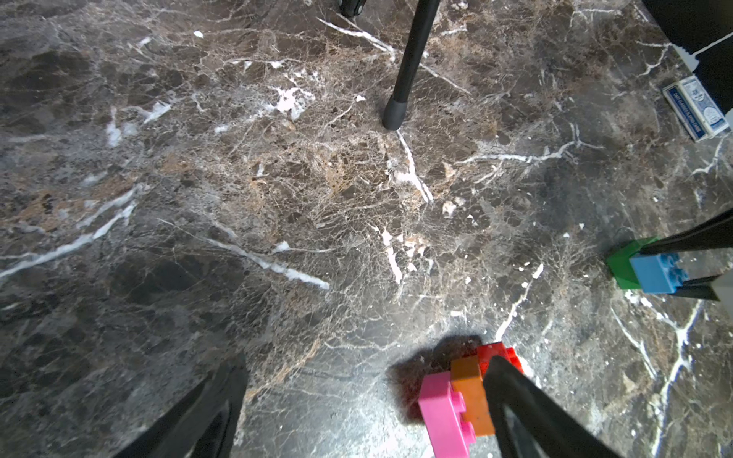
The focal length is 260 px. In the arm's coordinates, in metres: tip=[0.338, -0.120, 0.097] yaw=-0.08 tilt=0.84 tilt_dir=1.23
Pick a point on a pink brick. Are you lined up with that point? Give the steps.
Pink brick: pixel (441, 403)
Spot straight below the gripper: (325, 345)
Error right in the image: about 0.063 m
Error up in the image: about -0.028 m
Image right, in the arm's axes = (cos(yaw), sin(yaw)) = (cos(-0.08), sin(-0.08)) = (0.997, -0.080)
Image up, in the arm's axes = (-sin(yaw), cos(yaw)) = (0.080, 0.997)
Move = error right * image right + error up * image up = 0.063 * (0.997, -0.080) + (-0.028) * (0.080, 0.997) = (0.061, -0.033) m
Target = tip + move = (0.338, -0.120) + (0.061, -0.033) = (0.399, -0.153) m
Distance to move = sqrt(0.061^2 + (-0.033)^2) = 0.069 m
Lined up (within 0.02 m)? 0.069 >= 0.02, so no
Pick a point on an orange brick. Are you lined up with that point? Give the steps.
Orange brick: pixel (467, 384)
Spot straight below the gripper: (325, 345)
Error right in the image: about 0.083 m
Error up in the image: about -0.020 m
Image right, in the arm's axes = (cos(yaw), sin(yaw)) = (cos(-0.08), sin(-0.08)) = (0.997, -0.080)
Image up, in the arm's axes = (-sin(yaw), cos(yaw)) = (0.080, 0.997)
Move = error right * image right + error up * image up = 0.083 * (0.997, -0.080) + (-0.020) * (0.080, 0.997) = (0.081, -0.027) m
Target = tip + move = (0.338, -0.120) + (0.081, -0.027) = (0.419, -0.147) m
Distance to move = sqrt(0.081^2 + (-0.027)^2) = 0.085 m
Lined up (within 0.02 m)? 0.085 >= 0.02, so no
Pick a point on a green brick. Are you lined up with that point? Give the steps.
Green brick: pixel (617, 261)
Spot straight below the gripper: (325, 345)
Error right in the image: about 0.296 m
Error up in the image: about 0.066 m
Image right, in the arm's axes = (cos(yaw), sin(yaw)) = (cos(-0.08), sin(-0.08)) = (0.997, -0.080)
Image up, in the arm's axes = (-sin(yaw), cos(yaw)) = (0.080, 0.997)
Move = error right * image right + error up * image up = 0.296 * (0.997, -0.080) + 0.066 * (0.080, 0.997) = (0.300, 0.042) m
Target = tip + move = (0.338, -0.120) + (0.300, 0.042) = (0.638, -0.078) m
Distance to move = sqrt(0.300^2 + 0.042^2) = 0.303 m
Lined up (within 0.02 m)? 0.303 >= 0.02, so no
